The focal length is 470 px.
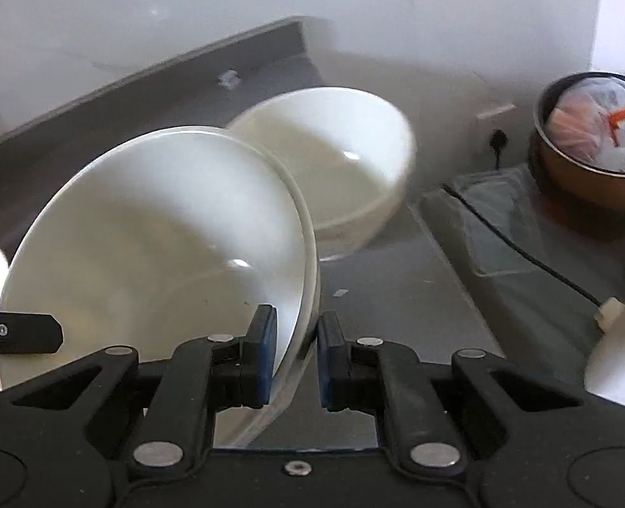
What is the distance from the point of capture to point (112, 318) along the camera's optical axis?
206mm

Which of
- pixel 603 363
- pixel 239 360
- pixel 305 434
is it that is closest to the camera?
pixel 239 360

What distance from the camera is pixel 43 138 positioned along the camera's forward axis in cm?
54.1

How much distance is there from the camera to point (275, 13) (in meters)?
0.538

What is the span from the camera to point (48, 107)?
0.528m

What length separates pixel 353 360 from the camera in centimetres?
10.2

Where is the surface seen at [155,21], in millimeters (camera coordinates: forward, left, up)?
(496, 191, 279)

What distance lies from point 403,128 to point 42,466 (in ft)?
1.067

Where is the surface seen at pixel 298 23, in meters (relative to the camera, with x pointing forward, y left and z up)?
(0.545, 0.016, 0.292)

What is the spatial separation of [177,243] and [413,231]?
0.712 ft

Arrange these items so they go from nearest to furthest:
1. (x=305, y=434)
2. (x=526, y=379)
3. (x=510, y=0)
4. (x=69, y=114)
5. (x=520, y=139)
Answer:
(x=526, y=379) → (x=305, y=434) → (x=69, y=114) → (x=510, y=0) → (x=520, y=139)

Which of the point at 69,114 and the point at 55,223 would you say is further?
the point at 69,114

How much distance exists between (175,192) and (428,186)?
734mm

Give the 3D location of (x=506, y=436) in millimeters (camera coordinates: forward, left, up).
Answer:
(62, -29, -28)

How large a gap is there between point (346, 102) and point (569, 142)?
1.256 feet

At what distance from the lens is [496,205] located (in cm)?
68.2

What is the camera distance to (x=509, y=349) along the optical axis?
0.563 meters

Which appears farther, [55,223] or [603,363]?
[603,363]

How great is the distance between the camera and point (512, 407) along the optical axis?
0.068 metres

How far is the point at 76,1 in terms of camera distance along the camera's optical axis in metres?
0.442

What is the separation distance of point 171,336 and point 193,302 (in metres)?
0.019

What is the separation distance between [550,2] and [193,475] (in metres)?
0.842
